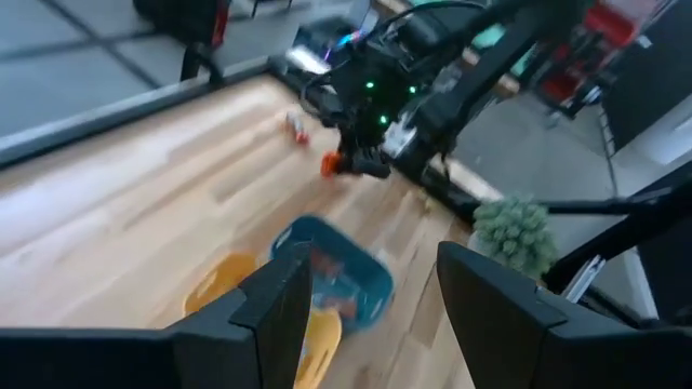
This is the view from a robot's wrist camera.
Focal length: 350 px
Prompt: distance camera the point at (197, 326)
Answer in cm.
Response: 5.7 cm

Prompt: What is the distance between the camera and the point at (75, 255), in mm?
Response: 378 mm

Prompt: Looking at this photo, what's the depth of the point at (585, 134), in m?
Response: 4.677 m

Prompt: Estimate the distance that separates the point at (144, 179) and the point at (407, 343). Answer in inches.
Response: 16.6 in

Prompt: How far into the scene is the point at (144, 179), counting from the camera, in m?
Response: 0.471 m

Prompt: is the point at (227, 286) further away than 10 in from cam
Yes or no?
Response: yes

